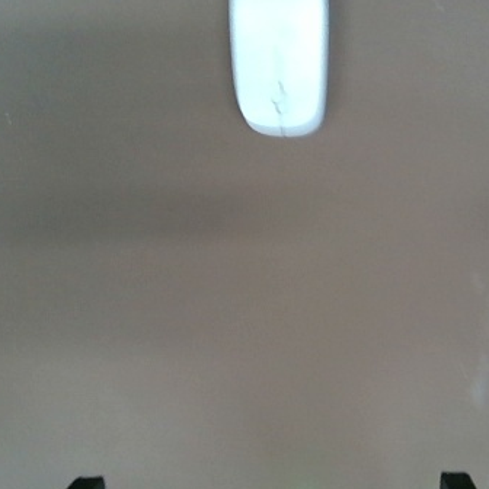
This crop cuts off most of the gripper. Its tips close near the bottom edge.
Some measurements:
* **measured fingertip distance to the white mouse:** 29.6 cm
